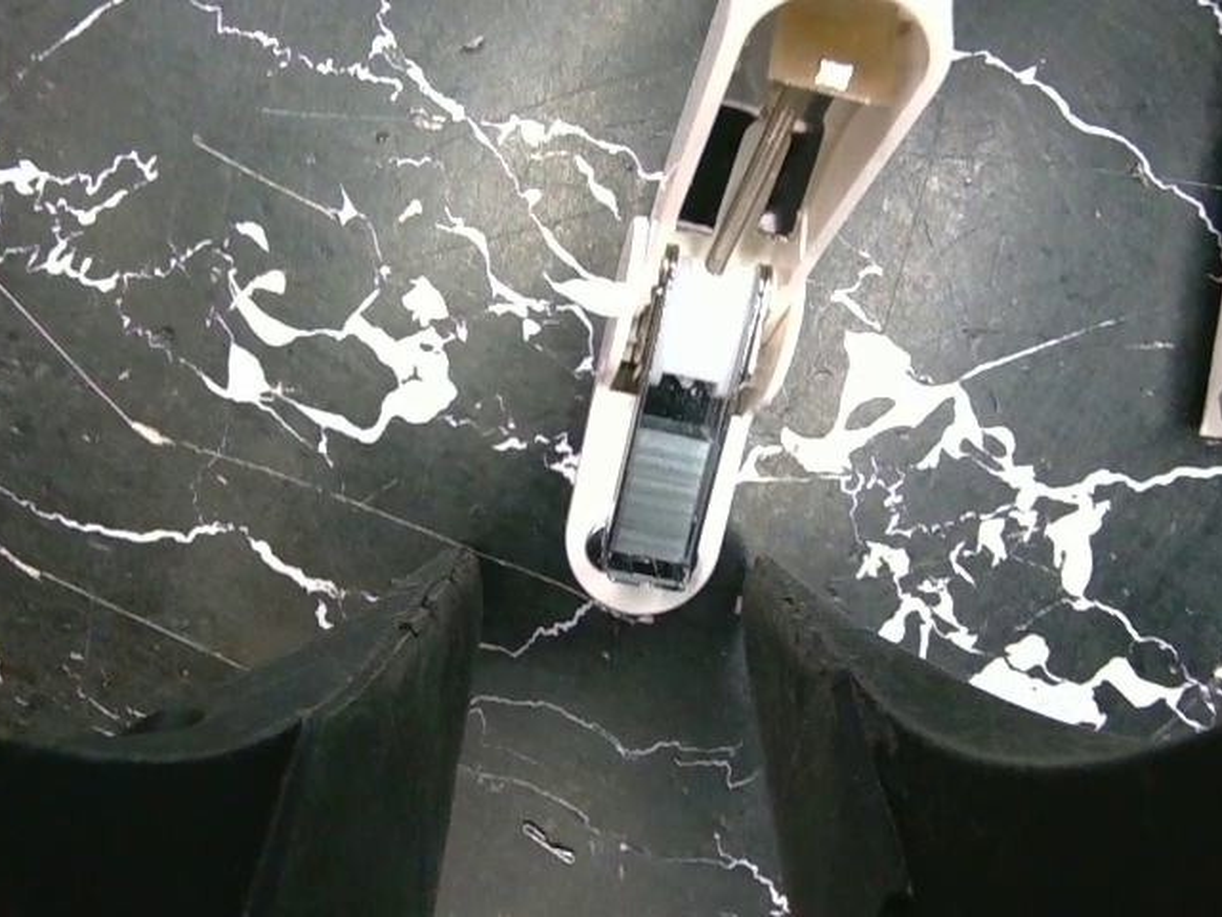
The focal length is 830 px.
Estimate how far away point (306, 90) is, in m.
0.14
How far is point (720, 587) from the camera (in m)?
0.16
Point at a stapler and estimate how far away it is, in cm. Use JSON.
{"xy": [818, 77], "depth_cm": 8.1}
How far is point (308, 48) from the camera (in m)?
0.14
